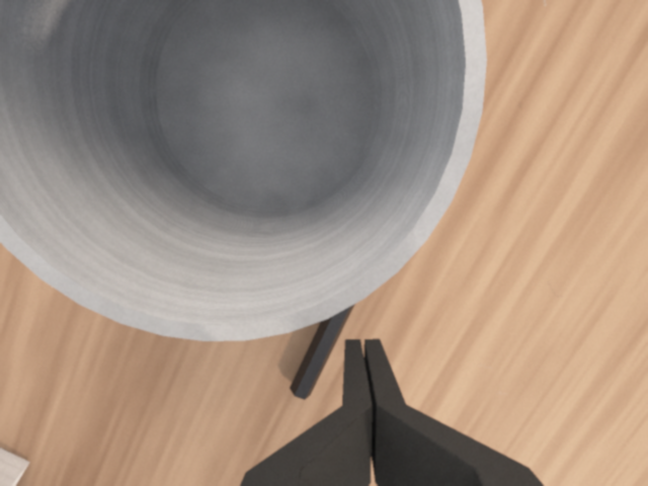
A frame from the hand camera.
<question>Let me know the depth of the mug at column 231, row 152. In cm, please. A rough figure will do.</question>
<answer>approximately 16 cm</answer>
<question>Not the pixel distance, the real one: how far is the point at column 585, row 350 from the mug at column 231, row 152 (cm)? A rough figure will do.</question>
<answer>approximately 16 cm</answer>
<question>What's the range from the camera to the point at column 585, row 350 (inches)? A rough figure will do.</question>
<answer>approximately 7 in</answer>
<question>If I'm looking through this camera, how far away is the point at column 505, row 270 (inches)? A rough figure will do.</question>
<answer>approximately 7 in</answer>
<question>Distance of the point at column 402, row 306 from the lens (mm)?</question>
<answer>approximately 182 mm</answer>
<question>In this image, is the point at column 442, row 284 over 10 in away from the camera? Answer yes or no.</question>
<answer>no</answer>
